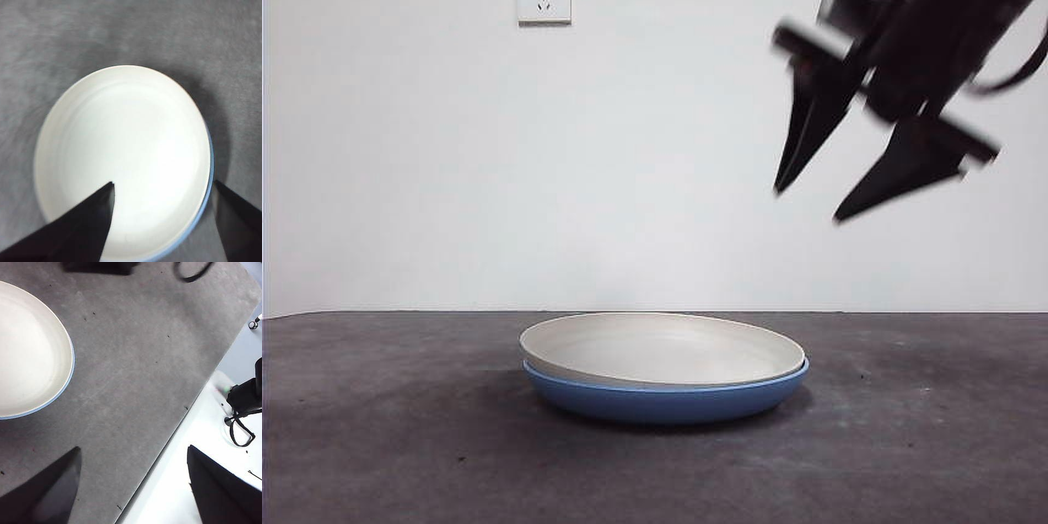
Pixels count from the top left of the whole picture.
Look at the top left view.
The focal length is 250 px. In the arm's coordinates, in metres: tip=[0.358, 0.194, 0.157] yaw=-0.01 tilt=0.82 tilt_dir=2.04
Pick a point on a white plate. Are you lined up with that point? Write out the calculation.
White plate: at (125, 148)
Spot straight below the gripper: (223, 202)
Error right in the picture ≈ -0.102 m
Error up in the picture ≈ 0.060 m
Picture right, in the arm's axes = (cos(yaw), sin(yaw)) = (cos(-0.01), sin(-0.01)) = (1.000, -0.010)
Picture up, in the arm's axes = (-sin(yaw), cos(yaw)) = (0.010, 1.000)
Move = error right × picture right + error up × picture up = -0.102 × (1.000, -0.010) + 0.060 × (0.010, 1.000) = (-0.101, 0.061) m
Goal = tip + move = (0.358, 0.194) + (-0.101, 0.061) = (0.257, 0.255) m
Length of the move = √((-0.101)² + 0.061²) = 0.118 m
Lined up (within 0.02 m)? 0.118 ≥ 0.02, so no
